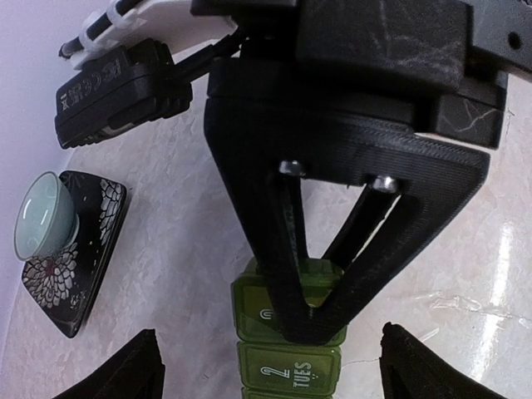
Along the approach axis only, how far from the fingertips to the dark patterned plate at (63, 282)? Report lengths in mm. 169 millimeters
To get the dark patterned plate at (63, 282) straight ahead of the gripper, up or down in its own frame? down
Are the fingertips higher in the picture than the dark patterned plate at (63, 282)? no
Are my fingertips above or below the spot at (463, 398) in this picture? above
